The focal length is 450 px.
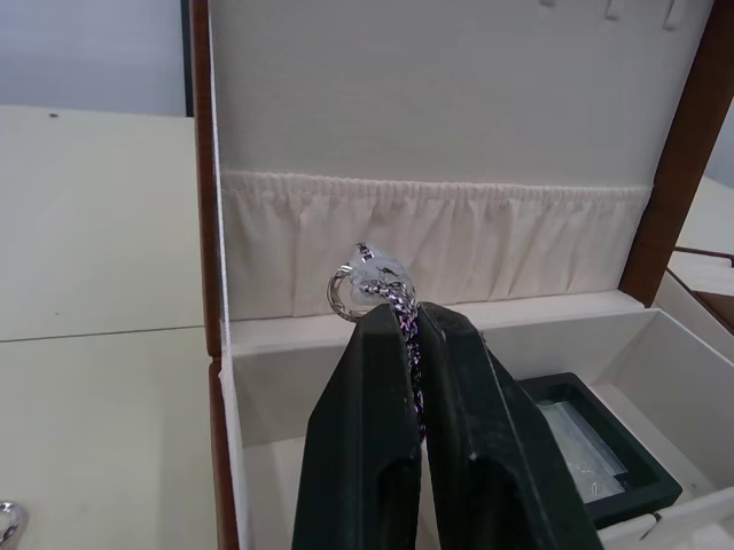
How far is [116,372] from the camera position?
0.215 metres

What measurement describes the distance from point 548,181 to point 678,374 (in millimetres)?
117

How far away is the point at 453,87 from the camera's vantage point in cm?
17.1

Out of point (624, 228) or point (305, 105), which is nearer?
point (305, 105)

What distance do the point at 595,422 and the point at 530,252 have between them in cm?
8.6

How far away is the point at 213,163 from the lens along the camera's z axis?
13.9 centimetres

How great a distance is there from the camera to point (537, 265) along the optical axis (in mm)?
221

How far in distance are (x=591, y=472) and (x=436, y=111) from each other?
168 mm

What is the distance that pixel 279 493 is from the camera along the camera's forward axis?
7.00 inches

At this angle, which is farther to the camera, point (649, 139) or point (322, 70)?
point (649, 139)

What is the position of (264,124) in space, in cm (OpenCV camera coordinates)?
(-3.4, -5.1, 15.3)

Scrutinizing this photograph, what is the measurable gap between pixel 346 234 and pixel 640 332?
16.9 cm

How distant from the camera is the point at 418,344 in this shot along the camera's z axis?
0.090 metres

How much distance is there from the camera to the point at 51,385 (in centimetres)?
20.4

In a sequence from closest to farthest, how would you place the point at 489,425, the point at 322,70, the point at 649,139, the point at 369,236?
1. the point at 489,425
2. the point at 322,70
3. the point at 369,236
4. the point at 649,139

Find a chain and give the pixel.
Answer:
[396, 300]

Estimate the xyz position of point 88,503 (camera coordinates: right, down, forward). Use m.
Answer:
(-0.101, 0.083, 0.164)

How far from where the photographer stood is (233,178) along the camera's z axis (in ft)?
0.511
